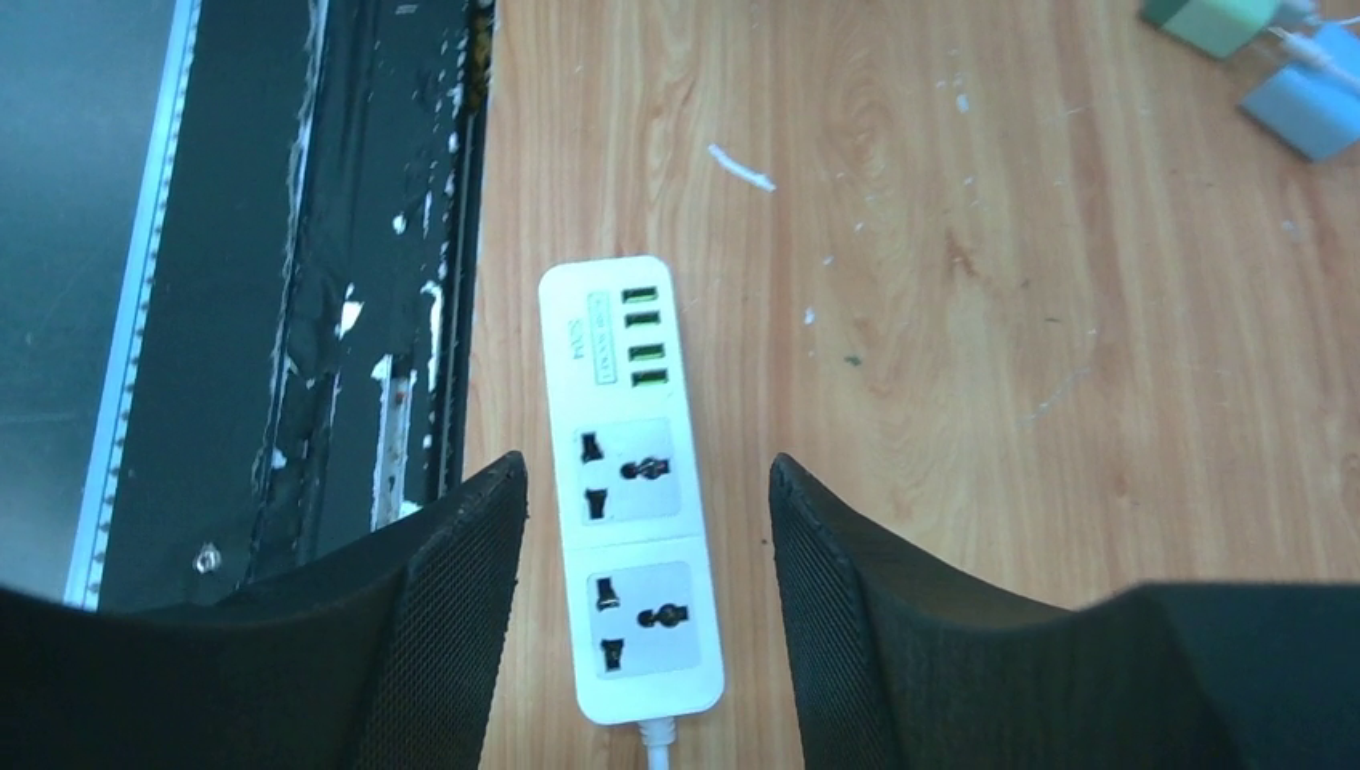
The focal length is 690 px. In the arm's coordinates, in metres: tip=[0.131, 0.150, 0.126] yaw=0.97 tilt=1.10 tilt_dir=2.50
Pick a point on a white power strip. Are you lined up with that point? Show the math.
White power strip: at (631, 501)
Where the gripper would land if lowered vertically: (636, 497)
Offset right in the image: about -0.002 m
Offset up in the image: about -0.001 m
Image right, in the arm's axes = (cos(yaw), sin(yaw)) = (cos(0.97), sin(0.97)) = (0.565, 0.825)
Image up, in the arm's axes = (-sin(yaw), cos(yaw)) = (-0.825, 0.565)
Move = offset right * image right + offset up * image up = -0.002 * (0.565, 0.825) + (-0.001) * (-0.825, 0.565) = (0.000, -0.002) m
Goal = tip + move = (0.131, 0.150) + (0.000, -0.002) = (0.131, 0.148) m
Length of the move = sqrt(0.000^2 + (-0.002)^2) = 0.002 m
Lined up (within 0.02 m)? 0.002 < 0.02, so yes
